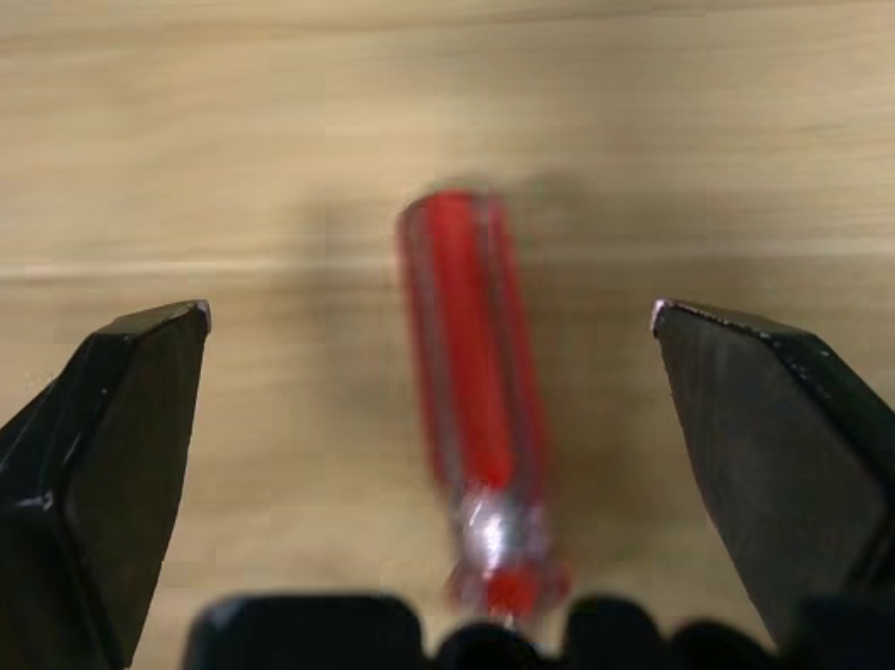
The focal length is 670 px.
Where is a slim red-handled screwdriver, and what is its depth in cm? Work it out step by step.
Pixel: (472, 346)
Edge pixels: (425, 416), (539, 396)
Apparent size = √((539 - 425)² + (416 - 396)²) = 116 px
Actual size ≈ 2.3 cm
Distance = focal length × actual size / apparent size = 670 × 2.3 / 116 = 13.3 cm
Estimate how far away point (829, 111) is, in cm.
15.3
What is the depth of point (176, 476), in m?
0.09
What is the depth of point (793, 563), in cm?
7.1
